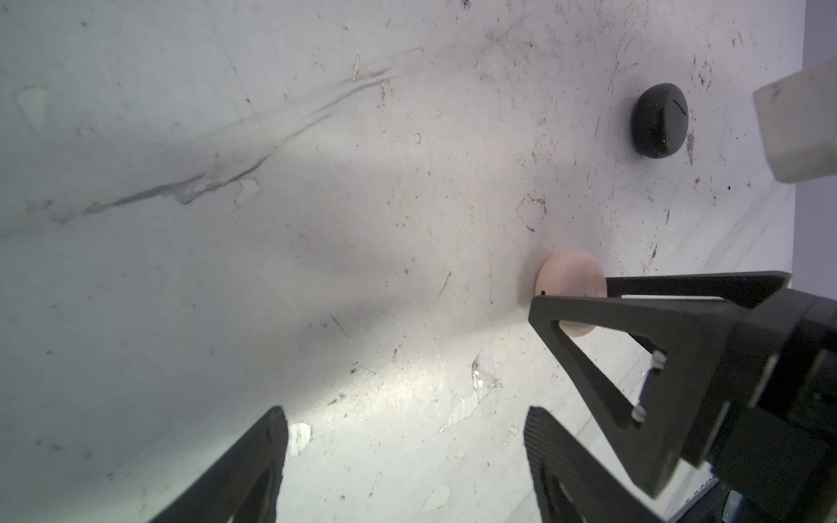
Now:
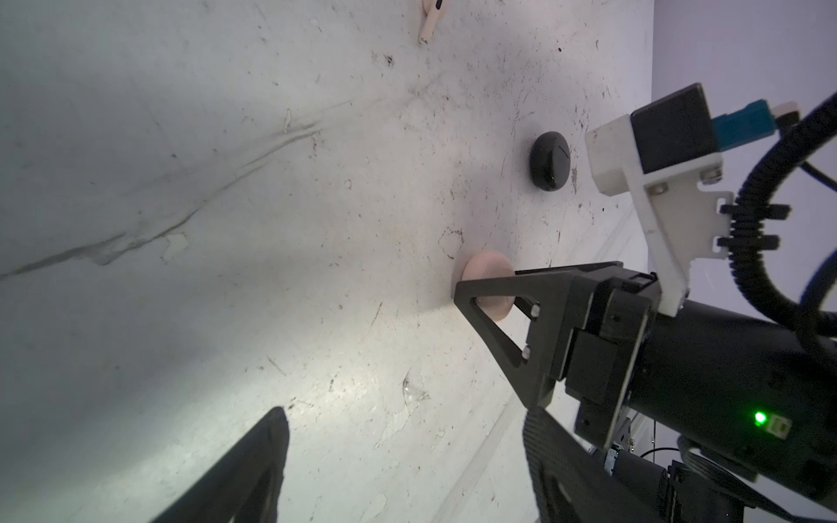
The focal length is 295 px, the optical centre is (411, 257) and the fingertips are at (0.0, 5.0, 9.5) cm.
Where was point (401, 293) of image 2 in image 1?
[472, 264]
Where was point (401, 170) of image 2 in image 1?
[475, 125]
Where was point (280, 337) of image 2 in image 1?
[344, 295]
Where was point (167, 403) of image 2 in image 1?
[236, 347]
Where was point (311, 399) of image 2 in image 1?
[373, 366]
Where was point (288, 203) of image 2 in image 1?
[355, 155]
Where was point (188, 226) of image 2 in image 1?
[259, 172]
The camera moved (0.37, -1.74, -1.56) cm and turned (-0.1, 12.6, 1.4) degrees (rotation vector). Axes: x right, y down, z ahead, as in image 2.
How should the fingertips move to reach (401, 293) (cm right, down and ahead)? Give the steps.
Same point in image 1: (472, 264)
Lens distortion: small
Corrected for the turn = (472, 264) rotated by (0.1, -12.6, -1.4) degrees = (406, 263)
Parallax in y = 263 - 293 = -30 px
Pixels from centre = 263 - 257 = 6 px
Depth = (focal length * move down - pixels from centre * move ahead) / parallax = (295 * (-1.74) - 6 * (-1.56)) / (-30) = (-513.3 - (-9.36)) / (-30) = -503.94 / (-30) = 16.8 cm
Right of the camera ≈ -0.6 cm
Down from the camera ≈ 1.9 cm
Offset = (right, down, depth) - fingertips = (-0.6, 1.9, 16.8) - (0.0, 5.0, 9.5) = (-0.6, -3.1, 7.3) cm
If I closed now, would that point be between the fingertips? no
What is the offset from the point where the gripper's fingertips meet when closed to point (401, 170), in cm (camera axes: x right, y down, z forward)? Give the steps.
Same point in image 1: (475, 125)
Lens distortion: small
Corrected for the turn = (475, 125) rotated by (0.1, -12.6, -1.4) degrees = (406, 127)
Parallax in y = 127 - 170 = -43 px
Pixels from centre = 127 - 257 = -130 px
Depth = (focal length * move down - pixels from centre * move ahead) / parallax = (295 * (-1.74) - (-130) * (-1.56)) / (-43) = (-513.3 - 202.8) / (-43) = -716.1 / (-43) = 16.7 cm
Right of the camera ≈ -0.6 cm
Down from the camera ≈ -4.6 cm
Offset = (right, down, depth) - fingertips = (-0.6, -4.6, 16.7) - (0.0, 5.0, 9.5) = (-0.6, -9.6, 7.2) cm
If I closed now, would that point be between the fingertips? no
